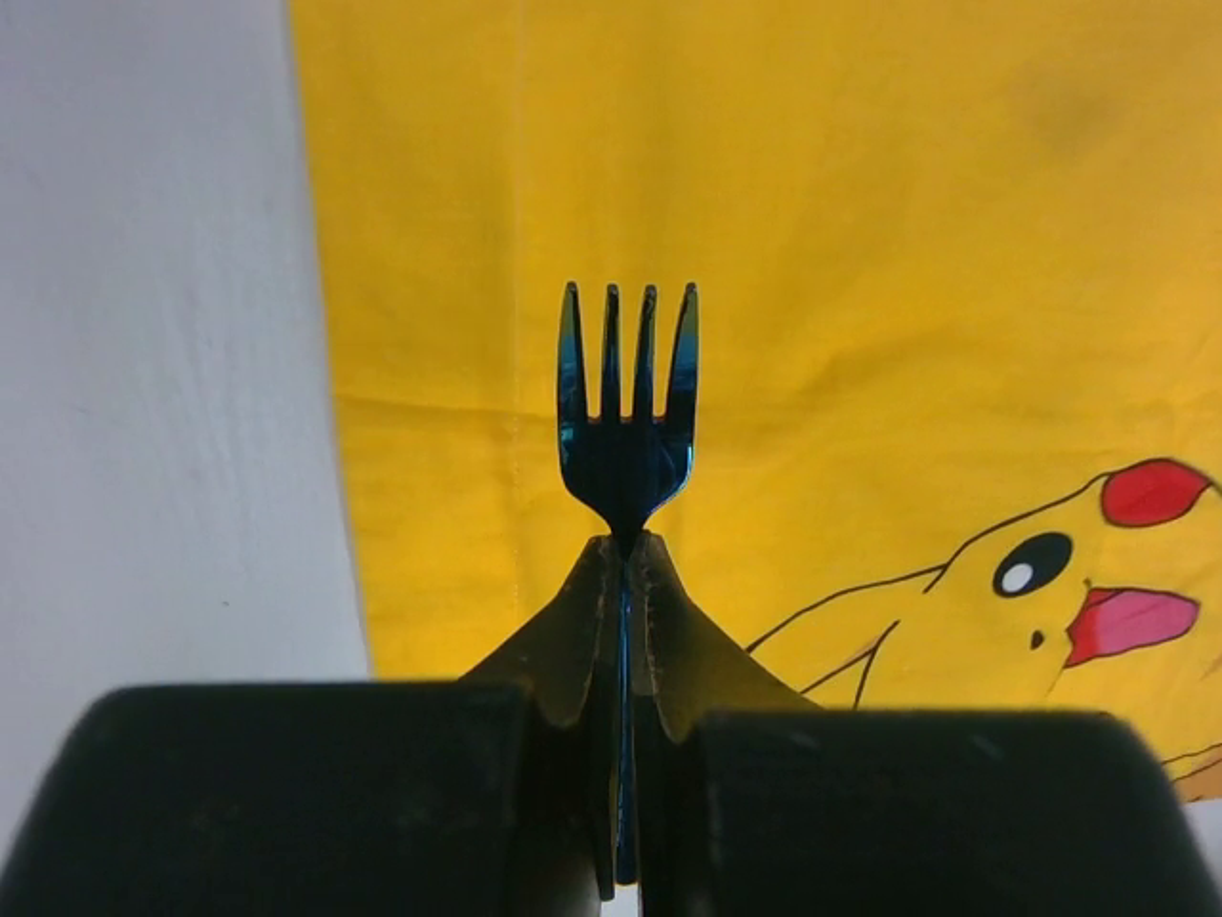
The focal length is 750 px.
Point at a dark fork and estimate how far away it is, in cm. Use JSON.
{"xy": [625, 467], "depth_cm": 13.2}
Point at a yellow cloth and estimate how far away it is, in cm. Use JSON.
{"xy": [940, 211], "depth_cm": 18.5}
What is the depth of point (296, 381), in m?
0.177
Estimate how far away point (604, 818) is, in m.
0.064
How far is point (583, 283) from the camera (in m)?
0.177
